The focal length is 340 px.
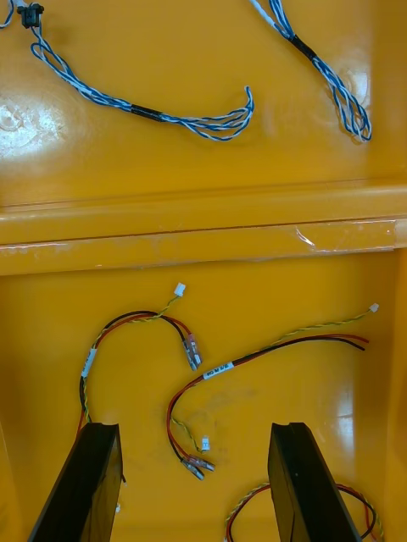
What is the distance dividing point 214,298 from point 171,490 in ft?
0.545

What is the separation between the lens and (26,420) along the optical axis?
0.257 m

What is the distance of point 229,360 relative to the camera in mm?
244

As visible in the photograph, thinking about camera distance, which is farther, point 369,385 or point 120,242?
point 369,385

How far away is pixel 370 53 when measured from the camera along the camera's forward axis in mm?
200

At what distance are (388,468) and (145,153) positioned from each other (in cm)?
30.1

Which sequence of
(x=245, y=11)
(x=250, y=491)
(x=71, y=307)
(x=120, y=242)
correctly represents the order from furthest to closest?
(x=250, y=491) → (x=71, y=307) → (x=245, y=11) → (x=120, y=242)

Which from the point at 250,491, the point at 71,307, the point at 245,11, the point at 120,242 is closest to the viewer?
the point at 120,242

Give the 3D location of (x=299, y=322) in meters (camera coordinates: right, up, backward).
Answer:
(0.073, -0.037, -0.238)

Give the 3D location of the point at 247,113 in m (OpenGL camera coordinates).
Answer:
(0.030, 0.092, -0.195)

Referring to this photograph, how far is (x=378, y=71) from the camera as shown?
7.97 inches

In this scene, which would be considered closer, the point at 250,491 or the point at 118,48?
the point at 118,48

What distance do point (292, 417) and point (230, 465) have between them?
6.3 cm

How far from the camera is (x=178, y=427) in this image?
0.839ft

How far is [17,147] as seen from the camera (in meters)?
0.215

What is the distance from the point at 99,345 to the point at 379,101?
247 millimetres

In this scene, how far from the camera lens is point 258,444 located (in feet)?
0.849

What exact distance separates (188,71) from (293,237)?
0.411 ft

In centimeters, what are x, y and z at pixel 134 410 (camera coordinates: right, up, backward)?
(-4.7, -10.6, -25.3)

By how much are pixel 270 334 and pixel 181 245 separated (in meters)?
0.113

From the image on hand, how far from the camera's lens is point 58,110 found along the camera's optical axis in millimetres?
209

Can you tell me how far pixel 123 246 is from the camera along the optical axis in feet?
0.535

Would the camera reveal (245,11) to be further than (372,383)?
No
